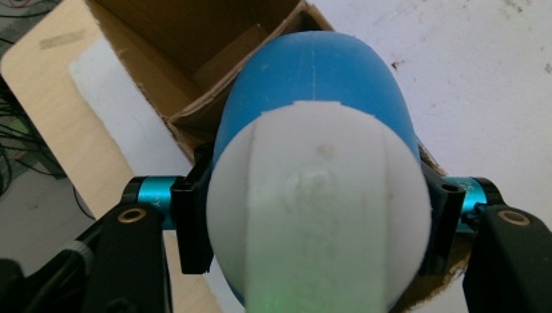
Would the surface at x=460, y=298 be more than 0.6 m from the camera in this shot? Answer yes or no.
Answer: no
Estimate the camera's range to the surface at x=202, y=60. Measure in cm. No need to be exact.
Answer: roughly 31 cm
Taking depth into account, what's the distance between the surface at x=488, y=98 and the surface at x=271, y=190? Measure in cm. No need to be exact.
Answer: roughly 32 cm
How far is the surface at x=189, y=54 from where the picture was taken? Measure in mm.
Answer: roughly 286 mm
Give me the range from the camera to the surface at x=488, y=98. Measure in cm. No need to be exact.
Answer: roughly 29 cm
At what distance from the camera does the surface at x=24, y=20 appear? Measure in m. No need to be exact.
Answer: roughly 1.13 m
